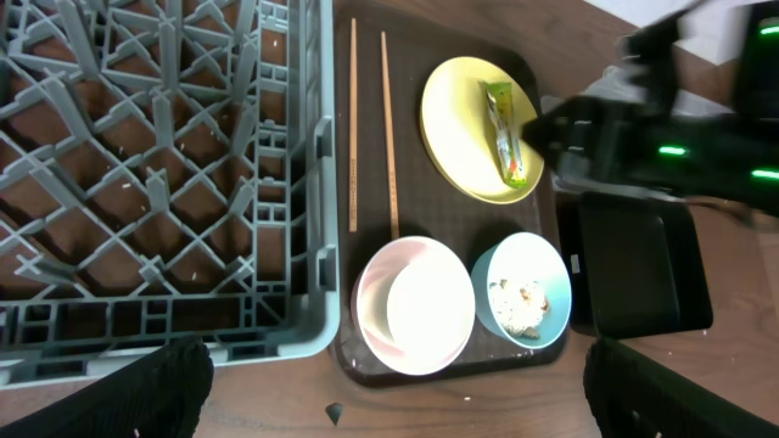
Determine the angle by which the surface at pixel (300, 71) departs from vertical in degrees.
about 6 deg
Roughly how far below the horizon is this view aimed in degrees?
about 60 deg
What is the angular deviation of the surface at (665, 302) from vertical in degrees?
about 90 deg
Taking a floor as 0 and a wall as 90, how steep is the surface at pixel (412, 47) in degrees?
about 1 deg
